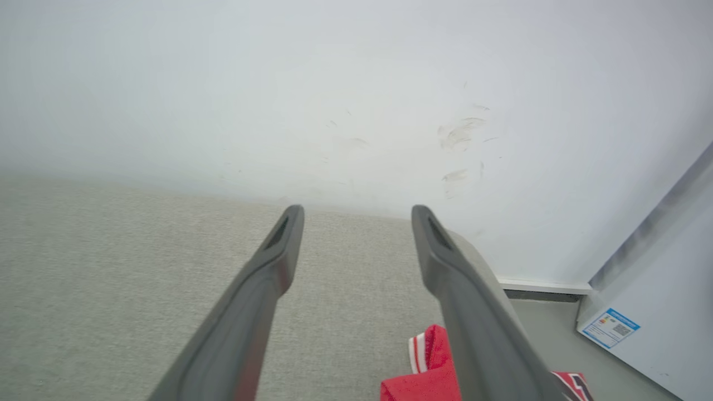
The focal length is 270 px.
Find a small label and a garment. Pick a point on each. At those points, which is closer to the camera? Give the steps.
Small label: at (609, 329), depth ≈ 66.6 cm
Garment: at (426, 381), depth ≈ 21.4 cm
Comparison: 21.4 < 66.6
Answer: garment
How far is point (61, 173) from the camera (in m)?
0.555
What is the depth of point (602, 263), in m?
0.718
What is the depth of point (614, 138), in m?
0.522
